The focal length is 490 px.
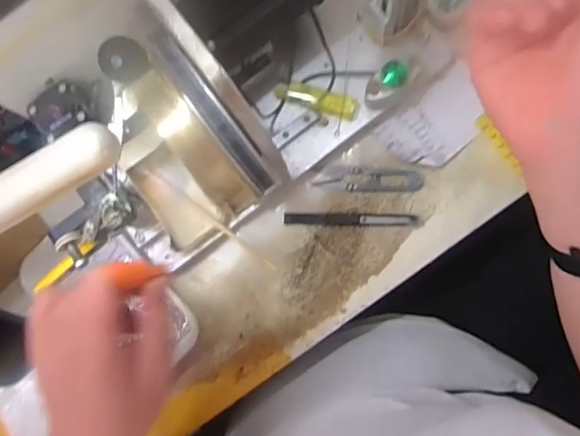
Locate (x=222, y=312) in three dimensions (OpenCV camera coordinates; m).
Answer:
(-0.065, 0.091, 0.468)

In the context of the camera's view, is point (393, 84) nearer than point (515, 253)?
Yes

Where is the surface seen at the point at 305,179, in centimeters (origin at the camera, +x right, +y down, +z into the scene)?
(1.5, -3.7, 47.1)

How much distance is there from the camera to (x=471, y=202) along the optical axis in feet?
1.476

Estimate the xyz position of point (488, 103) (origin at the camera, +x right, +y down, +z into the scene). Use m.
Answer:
(0.125, -0.072, 0.308)

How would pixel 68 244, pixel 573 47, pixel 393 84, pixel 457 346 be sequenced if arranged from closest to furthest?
1. pixel 573 47
2. pixel 68 244
3. pixel 393 84
4. pixel 457 346

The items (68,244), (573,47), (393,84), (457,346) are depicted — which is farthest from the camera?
(457,346)

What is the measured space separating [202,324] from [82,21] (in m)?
0.278

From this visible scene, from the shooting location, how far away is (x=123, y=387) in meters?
0.303

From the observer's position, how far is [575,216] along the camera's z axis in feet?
0.988

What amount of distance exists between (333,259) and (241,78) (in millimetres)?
195

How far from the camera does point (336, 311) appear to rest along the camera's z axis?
0.459 meters

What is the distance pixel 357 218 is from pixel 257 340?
0.491ft

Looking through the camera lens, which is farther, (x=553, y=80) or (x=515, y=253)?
(x=515, y=253)

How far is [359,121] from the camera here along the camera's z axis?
1.488 ft

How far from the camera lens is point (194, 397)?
46.2 cm

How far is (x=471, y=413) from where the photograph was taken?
0.363 meters

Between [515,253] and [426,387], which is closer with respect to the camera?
[426,387]

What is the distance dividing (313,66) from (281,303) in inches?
8.90

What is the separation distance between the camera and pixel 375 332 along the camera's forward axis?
1.592ft

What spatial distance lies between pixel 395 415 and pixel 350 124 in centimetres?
25.5

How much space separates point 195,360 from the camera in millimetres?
466

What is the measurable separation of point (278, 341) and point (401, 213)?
0.167 metres
